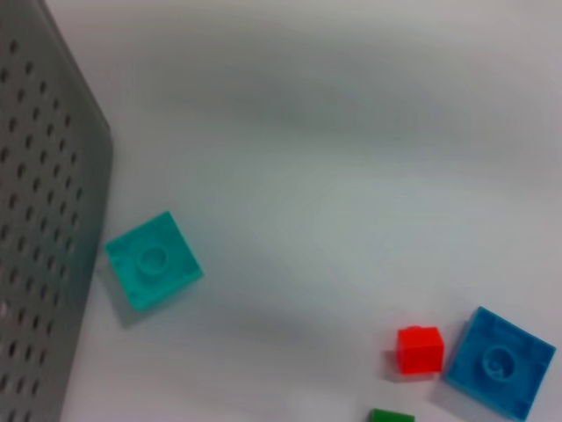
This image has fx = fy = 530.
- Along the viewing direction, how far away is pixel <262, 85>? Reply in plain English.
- Maybe 0.267 m.
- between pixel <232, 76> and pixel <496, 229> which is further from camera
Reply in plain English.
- It's pixel <232, 76>.
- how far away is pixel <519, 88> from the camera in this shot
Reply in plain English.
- Around 0.260 m.
